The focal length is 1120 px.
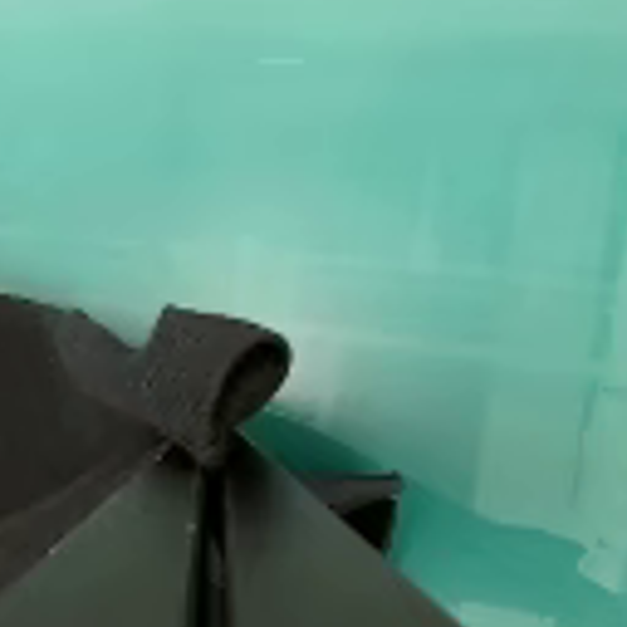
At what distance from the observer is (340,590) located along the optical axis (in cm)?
11.7

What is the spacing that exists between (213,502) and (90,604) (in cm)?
3.5

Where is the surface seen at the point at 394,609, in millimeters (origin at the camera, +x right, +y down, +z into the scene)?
(8, 29, 114)

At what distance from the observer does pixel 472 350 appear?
16.33 inches

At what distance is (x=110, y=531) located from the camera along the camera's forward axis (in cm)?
12.7

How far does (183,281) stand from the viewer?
0.449 m

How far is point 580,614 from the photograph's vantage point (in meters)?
0.383

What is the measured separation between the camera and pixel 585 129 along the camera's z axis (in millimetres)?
422

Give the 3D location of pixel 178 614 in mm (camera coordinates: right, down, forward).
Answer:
(-13, 29, 109)

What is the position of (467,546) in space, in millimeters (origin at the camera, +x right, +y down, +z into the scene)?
(52, 79, 396)

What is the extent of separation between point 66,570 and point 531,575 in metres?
0.296

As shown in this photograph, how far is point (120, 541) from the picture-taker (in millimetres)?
125

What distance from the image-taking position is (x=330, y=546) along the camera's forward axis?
12.9cm

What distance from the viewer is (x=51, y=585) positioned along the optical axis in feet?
0.368

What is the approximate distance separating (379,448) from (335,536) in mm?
281

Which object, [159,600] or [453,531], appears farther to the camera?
[453,531]

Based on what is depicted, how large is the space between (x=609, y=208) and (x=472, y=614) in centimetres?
14.9

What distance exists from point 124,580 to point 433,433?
30.1 cm
